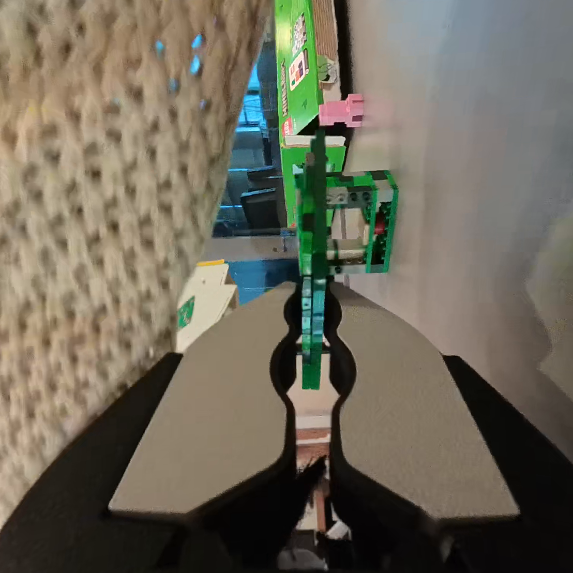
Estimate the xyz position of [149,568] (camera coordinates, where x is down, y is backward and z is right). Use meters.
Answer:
(0.038, -0.055, -0.018)

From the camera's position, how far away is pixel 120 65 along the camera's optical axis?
0.085 meters

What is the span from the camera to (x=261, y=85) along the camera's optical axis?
186.76 inches

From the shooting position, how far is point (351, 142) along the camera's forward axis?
0.466 metres

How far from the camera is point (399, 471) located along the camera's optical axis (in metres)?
0.066

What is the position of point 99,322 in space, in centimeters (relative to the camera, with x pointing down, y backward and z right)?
(1.2, -12.9, -5.6)

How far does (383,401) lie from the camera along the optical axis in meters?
0.081

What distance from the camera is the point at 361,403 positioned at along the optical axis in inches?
3.18

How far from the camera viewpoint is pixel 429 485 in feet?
0.211

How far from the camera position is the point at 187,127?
9.7cm

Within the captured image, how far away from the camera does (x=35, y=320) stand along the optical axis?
0.396 feet

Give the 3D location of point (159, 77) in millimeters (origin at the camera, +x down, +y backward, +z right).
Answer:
(-41, -88, -25)
